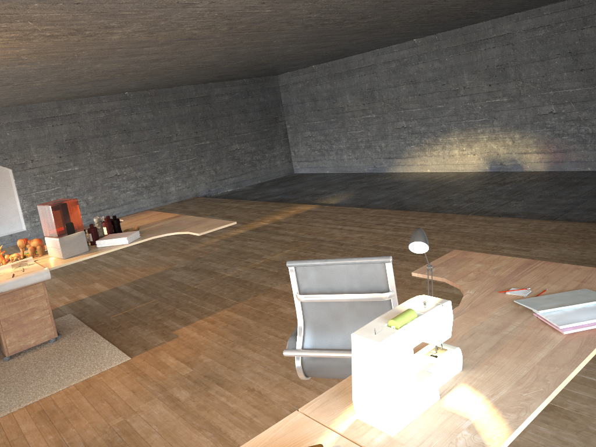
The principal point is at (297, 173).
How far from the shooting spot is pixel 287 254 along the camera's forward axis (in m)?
5.87

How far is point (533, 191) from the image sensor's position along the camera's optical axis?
722 centimetres

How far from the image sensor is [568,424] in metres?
2.36

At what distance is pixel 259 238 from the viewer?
270 inches

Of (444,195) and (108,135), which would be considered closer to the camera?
(444,195)

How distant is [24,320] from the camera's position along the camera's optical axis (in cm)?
423

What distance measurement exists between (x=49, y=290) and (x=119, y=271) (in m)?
0.80

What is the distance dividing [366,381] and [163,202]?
34.2ft

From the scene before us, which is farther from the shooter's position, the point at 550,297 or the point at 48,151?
the point at 48,151

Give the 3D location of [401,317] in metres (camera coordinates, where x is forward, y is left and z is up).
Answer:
(1.42, -0.29, -0.40)

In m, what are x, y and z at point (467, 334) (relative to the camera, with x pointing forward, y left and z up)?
(1.84, -0.60, -0.58)

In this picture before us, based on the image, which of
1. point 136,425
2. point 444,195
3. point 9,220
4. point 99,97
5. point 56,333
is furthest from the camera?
point 99,97

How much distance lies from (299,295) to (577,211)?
195 inches

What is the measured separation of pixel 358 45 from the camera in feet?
29.6

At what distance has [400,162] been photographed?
35.3 ft

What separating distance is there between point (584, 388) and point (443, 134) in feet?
24.8

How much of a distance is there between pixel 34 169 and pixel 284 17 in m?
6.88

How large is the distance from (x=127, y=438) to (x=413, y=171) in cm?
853

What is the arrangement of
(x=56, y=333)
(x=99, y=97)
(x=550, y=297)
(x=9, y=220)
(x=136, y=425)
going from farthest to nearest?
(x=99, y=97) > (x=9, y=220) > (x=56, y=333) > (x=136, y=425) > (x=550, y=297)

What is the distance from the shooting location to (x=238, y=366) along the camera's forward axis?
3.44 m

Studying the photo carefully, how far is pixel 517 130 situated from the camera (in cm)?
867

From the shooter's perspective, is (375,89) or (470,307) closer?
(470,307)

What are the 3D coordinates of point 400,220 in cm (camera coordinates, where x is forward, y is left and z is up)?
(652, -130, -60)
